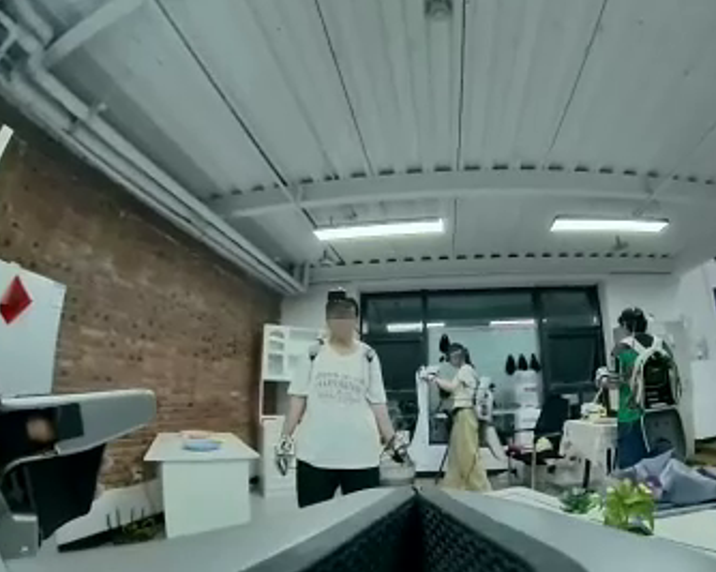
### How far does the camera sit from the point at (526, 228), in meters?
Depth: 3.337 m.

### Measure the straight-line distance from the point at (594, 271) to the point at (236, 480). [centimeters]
Around 460.3 cm.

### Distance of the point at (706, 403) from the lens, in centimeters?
I'd estimate 233.2 cm.

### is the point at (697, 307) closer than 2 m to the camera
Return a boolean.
False

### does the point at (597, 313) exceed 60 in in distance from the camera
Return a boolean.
True

